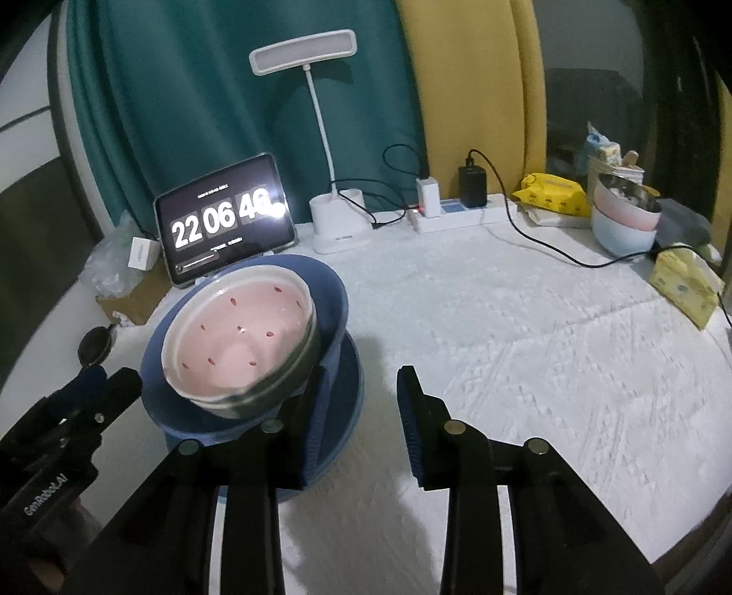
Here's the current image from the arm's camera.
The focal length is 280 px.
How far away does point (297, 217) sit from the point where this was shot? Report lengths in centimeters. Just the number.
55.0
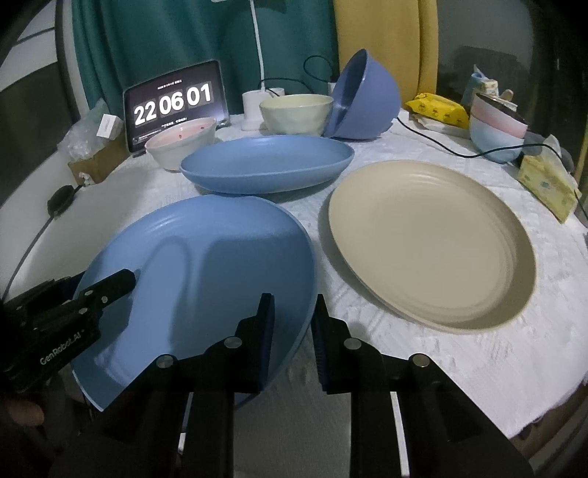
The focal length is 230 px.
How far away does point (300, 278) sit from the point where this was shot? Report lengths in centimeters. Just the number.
13.5
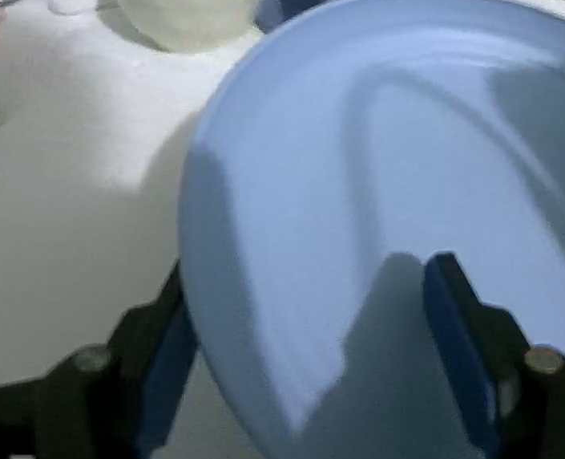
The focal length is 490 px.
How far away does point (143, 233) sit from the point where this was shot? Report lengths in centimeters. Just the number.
21.8
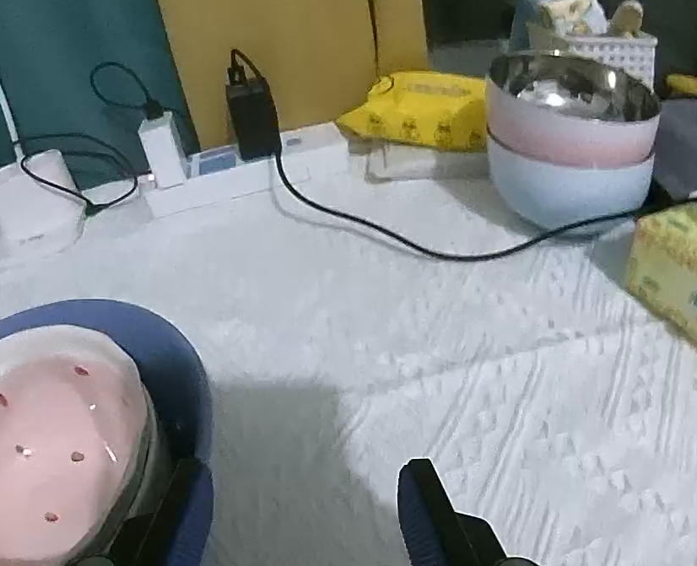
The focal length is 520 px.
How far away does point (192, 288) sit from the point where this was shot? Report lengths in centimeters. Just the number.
34.5
